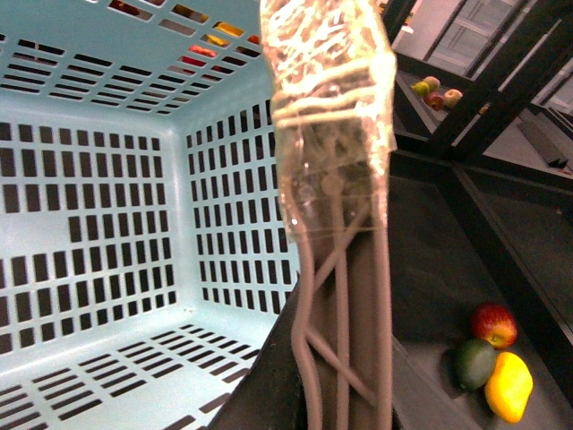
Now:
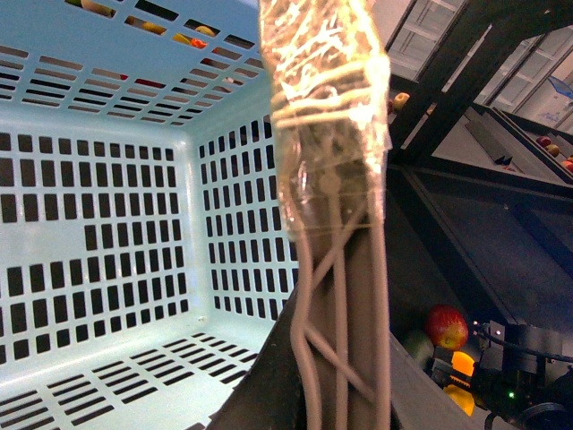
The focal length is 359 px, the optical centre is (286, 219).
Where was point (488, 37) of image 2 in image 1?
[554, 31]
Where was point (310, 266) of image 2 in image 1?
moved
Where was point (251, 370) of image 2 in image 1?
on the gripper
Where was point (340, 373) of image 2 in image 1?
on the gripper
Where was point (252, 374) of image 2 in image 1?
on the gripper
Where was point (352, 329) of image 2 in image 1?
on the gripper
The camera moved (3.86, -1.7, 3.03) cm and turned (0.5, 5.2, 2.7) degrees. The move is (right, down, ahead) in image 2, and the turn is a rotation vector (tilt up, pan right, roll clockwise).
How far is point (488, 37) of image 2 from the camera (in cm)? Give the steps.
Same point in image 1: (554, 31)
Lens distortion: small
With the camera's turn undone = (554, 31) rotated by (-0.5, -5.2, -2.7) degrees = (497, 35)
Shift in x = 497 − 488 = 9 px, too small to triangulate
Depth by eye ≈ 84.8 cm
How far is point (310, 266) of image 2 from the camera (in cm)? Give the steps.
Same point in image 1: it moved, so can't triangulate
Depth by eye ≈ 6.8 cm
